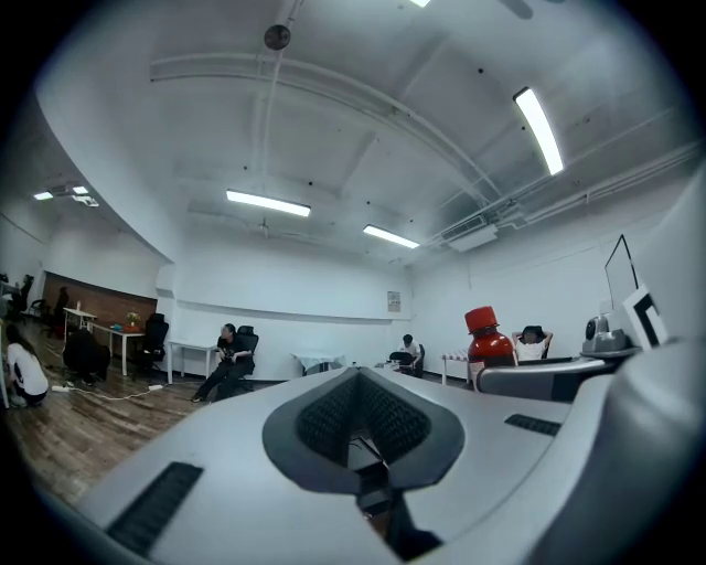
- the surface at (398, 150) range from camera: 78.3 inches.
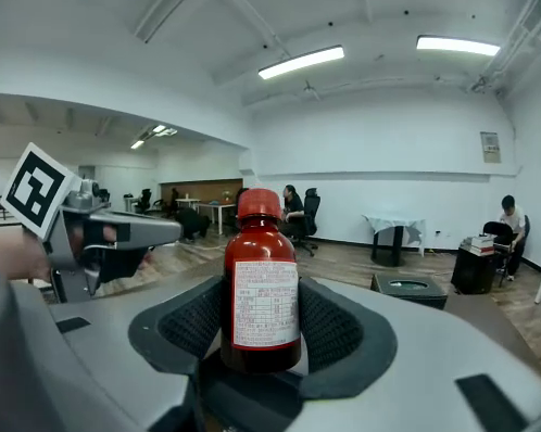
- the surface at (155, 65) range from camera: 61.9 inches.
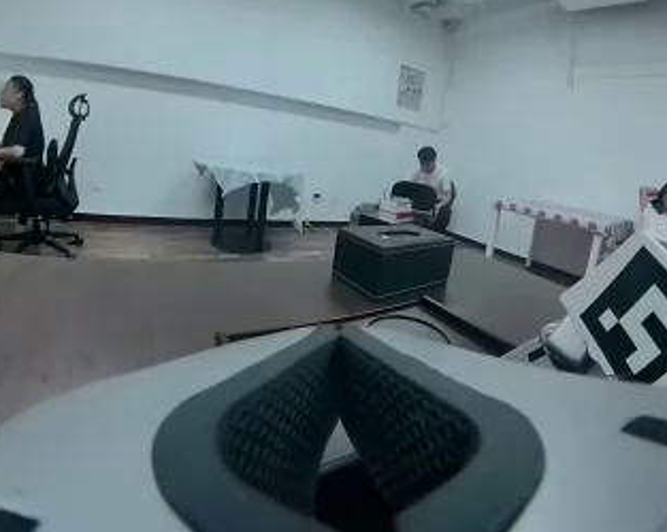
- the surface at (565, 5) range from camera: 87.0 inches.
